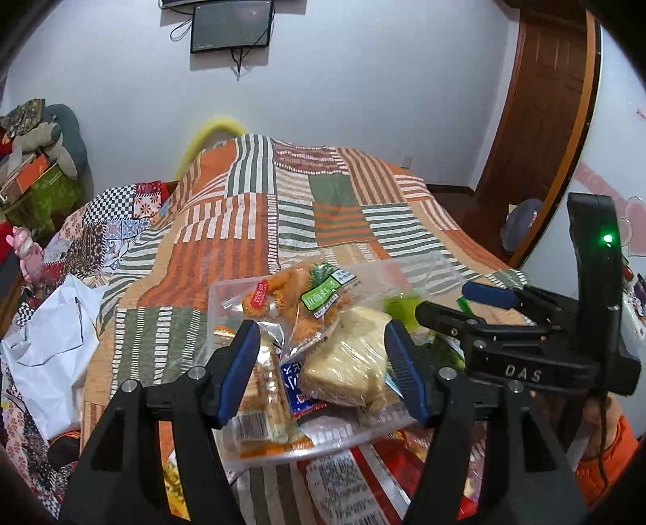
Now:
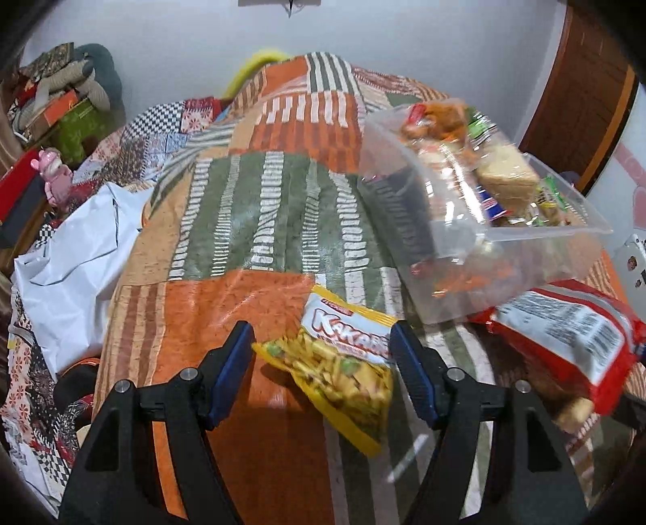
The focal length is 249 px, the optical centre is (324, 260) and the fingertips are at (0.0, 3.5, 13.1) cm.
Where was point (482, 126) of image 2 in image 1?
[329, 287]
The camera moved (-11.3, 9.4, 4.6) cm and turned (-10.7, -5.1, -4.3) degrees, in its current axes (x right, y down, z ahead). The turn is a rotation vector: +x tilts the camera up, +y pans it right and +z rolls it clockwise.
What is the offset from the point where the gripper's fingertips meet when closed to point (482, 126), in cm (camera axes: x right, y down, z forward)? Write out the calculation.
Match in image 1: (329, 287)
Lens distortion: too large to triangulate
Depth by eye ≈ 14.7 cm
Right of the camera ≈ 12.7 cm
Down from the camera ≈ -10.7 cm
Offset = (right, down, depth) - fingertips = (12.7, -10.7, 14.7) - (0.0, 3.5, 13.1) = (12.7, -14.2, 1.6) cm
Between the fingers? no
